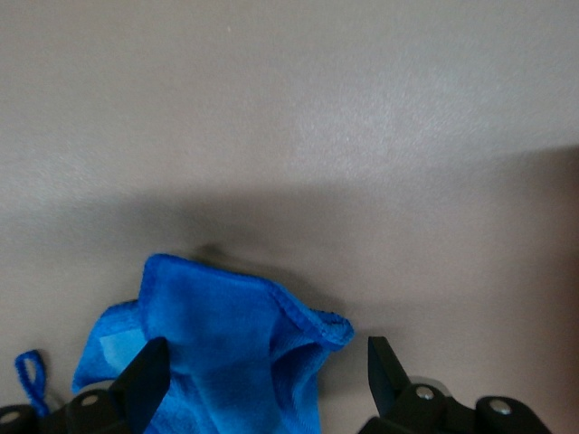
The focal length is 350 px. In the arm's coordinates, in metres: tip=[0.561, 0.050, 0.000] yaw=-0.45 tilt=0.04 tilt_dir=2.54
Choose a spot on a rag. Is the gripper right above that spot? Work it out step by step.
Rag: at (221, 357)
Where the gripper would land: (268, 345)
Gap right in the picture ≈ -0.017 m
Gap up in the picture ≈ 0.005 m (measured parallel to the ground, though from here the point appears below the landing spot)
Picture right, in the arm's axes = (cos(yaw), sin(yaw)) = (cos(-0.45), sin(-0.45)) = (0.900, -0.435)
Picture up, in the arm's axes = (-sin(yaw), cos(yaw)) = (0.435, 0.900)
Move = gap right × picture right + gap up × picture up = -0.017 × (0.900, -0.435) + 0.005 × (0.435, 0.900) = (-0.013, 0.012) m
Goal = tip + move = (0.561, 0.050) + (-0.013, 0.012) = (0.548, 0.062) m
Distance to move = √((-0.013)² + 0.012²) = 0.018 m
Lined up (within 0.02 m)? 0.018 < 0.02, so yes
